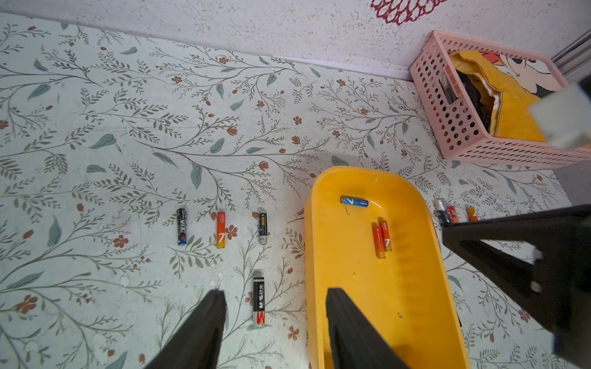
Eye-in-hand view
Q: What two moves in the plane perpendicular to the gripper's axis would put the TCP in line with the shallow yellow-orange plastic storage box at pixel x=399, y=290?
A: 16.2 cm to the right and 16.4 cm down.
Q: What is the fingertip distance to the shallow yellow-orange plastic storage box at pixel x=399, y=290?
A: Roughly 26.4 cm.
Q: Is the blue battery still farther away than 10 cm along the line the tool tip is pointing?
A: Yes.
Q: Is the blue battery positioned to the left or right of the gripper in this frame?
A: Right.
